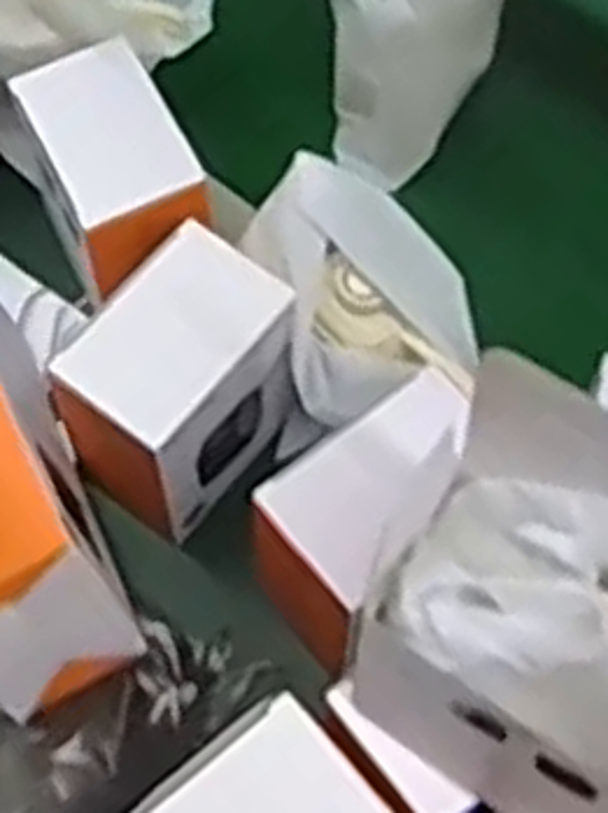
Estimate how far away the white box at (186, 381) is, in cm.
68.6
